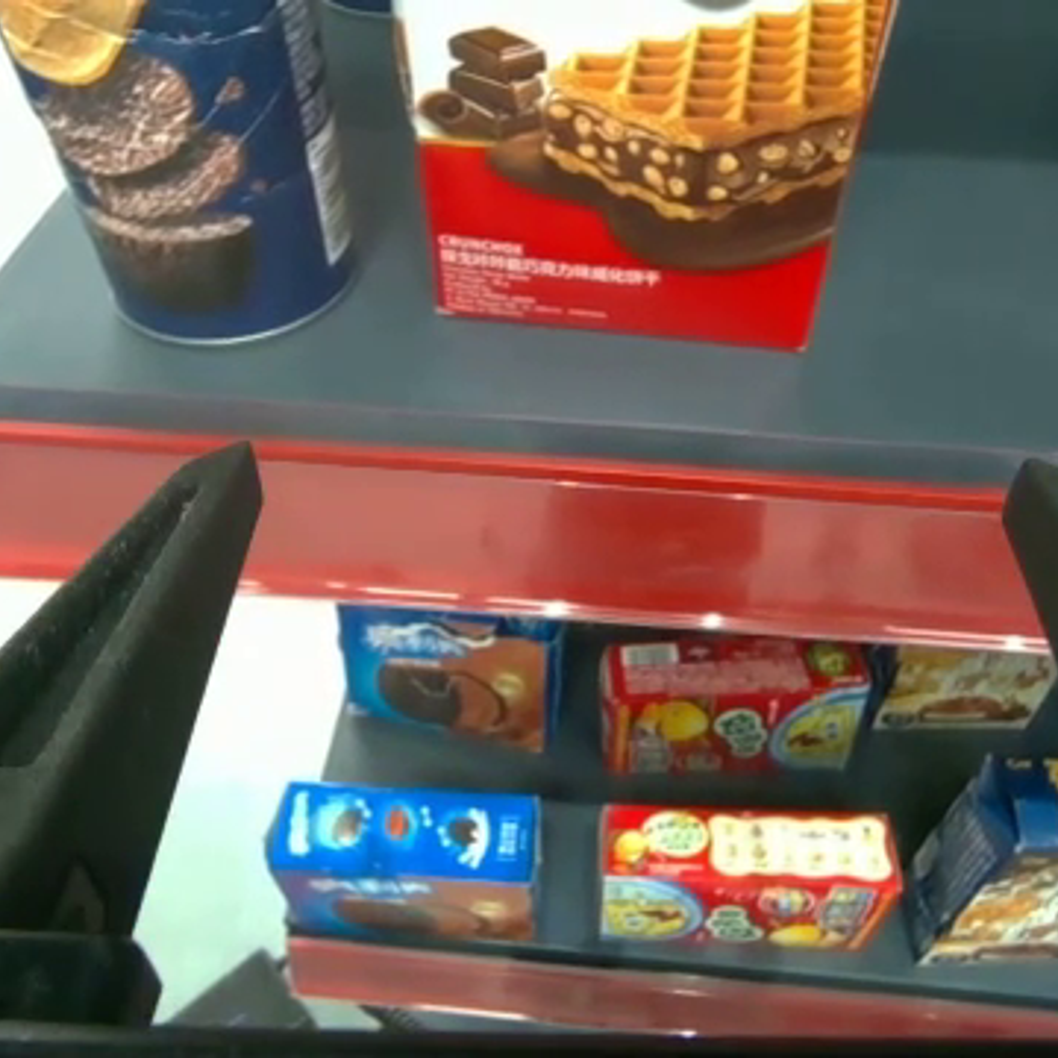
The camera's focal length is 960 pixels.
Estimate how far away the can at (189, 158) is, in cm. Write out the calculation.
Actual size ≈ 6.0 cm
Edges: (66, 179), (332, 134)
Size in pixels = √((332 − 66)² + (179 − 134)²) = 270 px
Distance from the camera = focal length × actual size ÷ size in pixels = 960 × 6.0 ÷ 270 = 21.3 cm
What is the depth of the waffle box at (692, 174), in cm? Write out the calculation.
Actual size ≈ 9.2 cm
Edges: (421, 174), (847, 174)
Size in pixels = 847 − 421 = 426 px
Distance from the camera = focal length × actual size ÷ size in pixels = 960 × 9.2 ÷ 426 = 20.7 cm
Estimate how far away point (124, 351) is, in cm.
23.3
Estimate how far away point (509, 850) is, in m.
0.48
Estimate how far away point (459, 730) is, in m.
0.62
